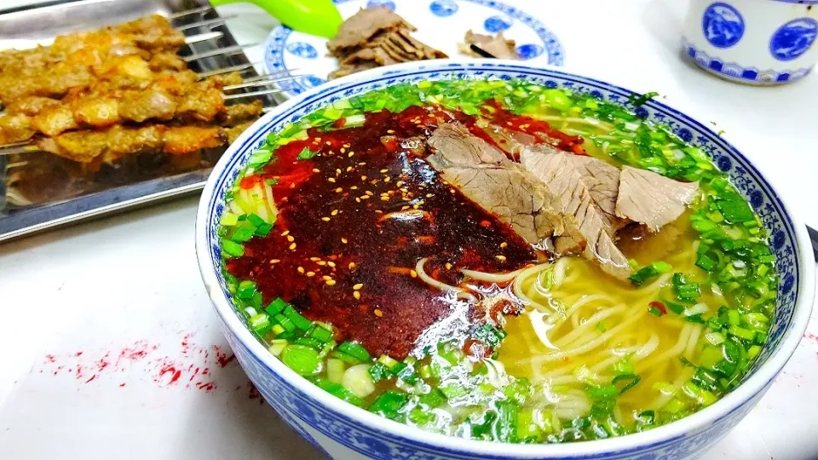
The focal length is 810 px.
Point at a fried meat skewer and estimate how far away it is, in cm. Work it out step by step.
Location: (136, 140)
Endpoints: (39, 147), (250, 122)
Size in pixels = √((250 − 39)² + (147 − 122)²) = 212 px
True size ≈ 10.4 cm
Depth = focal length × true size / size in pixels = 810 × 10.4 / 212 = 39.7 cm
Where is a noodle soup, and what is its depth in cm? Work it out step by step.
Location: (497, 263)
Endpoints: (224, 225), (774, 301)
Size in pixels = √((774 − 224)² + (301 − 225)²) = 555 px
True size ≈ 19.9 cm
Depth = focal length × true size / size in pixels = 810 × 19.9 / 555 = 29.0 cm
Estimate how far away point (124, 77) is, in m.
0.436
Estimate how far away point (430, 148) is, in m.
0.336
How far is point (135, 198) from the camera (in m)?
0.356
